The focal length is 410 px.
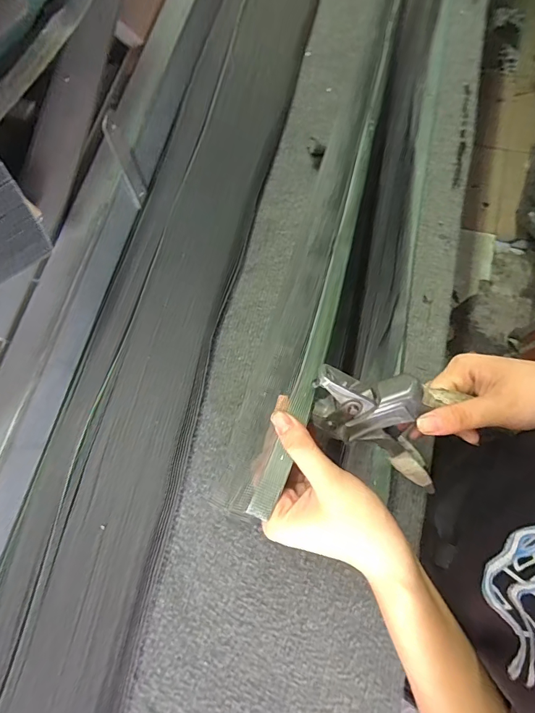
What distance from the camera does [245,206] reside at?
0.530 m

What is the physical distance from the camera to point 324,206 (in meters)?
0.399

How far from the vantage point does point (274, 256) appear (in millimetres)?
518

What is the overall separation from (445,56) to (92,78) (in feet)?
1.640

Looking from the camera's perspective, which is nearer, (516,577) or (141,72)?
(516,577)

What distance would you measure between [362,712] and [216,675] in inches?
5.45

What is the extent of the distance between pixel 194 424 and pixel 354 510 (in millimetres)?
239

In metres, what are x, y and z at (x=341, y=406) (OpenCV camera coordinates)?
(0.052, 0.035, 0.288)

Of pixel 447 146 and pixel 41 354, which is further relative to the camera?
pixel 447 146

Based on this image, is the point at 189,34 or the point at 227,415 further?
the point at 189,34

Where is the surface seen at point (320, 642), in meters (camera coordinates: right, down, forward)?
(0.051, 0.273, 0.390)

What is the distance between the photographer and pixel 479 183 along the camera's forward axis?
1737 millimetres

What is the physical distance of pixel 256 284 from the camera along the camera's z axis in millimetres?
507

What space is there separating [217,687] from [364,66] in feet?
2.327

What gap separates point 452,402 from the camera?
290 mm

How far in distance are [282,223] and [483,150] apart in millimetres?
1761

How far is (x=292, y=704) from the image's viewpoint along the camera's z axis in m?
0.379

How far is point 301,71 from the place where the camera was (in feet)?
2.026

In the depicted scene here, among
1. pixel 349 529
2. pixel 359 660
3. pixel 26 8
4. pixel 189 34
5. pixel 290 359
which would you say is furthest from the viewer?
pixel 189 34

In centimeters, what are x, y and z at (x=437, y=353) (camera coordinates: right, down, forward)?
(19.5, -0.4, 47.0)

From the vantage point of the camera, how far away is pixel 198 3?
589mm

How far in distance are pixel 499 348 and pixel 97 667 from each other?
5.101 ft

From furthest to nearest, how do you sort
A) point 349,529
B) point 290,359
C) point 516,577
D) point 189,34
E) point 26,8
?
point 189,34, point 26,8, point 290,359, point 349,529, point 516,577
